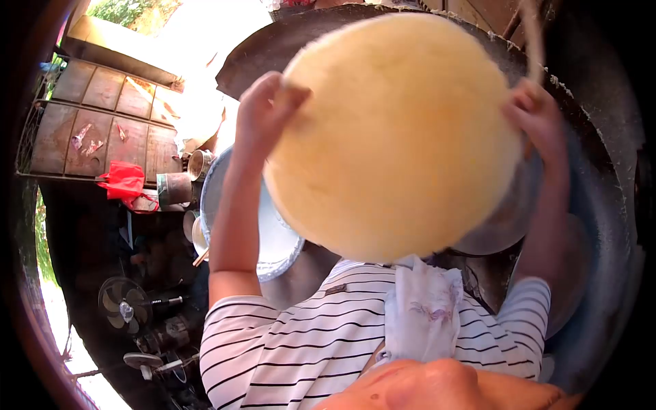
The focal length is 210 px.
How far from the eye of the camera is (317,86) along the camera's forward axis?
21.3cm

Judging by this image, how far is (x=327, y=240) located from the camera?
33.7 centimetres

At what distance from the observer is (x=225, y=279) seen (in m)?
0.27

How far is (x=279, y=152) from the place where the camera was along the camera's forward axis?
273mm

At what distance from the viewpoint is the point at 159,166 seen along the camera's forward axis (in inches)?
60.07

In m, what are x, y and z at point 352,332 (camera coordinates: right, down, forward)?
(0.023, 0.145, 0.193)

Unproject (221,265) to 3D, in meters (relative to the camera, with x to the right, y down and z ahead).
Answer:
(-0.169, 0.103, 0.278)

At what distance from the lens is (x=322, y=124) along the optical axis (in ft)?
0.80

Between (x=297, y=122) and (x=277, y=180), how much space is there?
0.09 metres

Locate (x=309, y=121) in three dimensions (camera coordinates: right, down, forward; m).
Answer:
(-0.027, -0.093, 0.242)

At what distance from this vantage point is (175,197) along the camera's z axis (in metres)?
1.44

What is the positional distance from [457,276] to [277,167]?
30.4 cm

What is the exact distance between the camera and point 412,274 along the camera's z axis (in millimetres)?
239

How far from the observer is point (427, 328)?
16.4cm
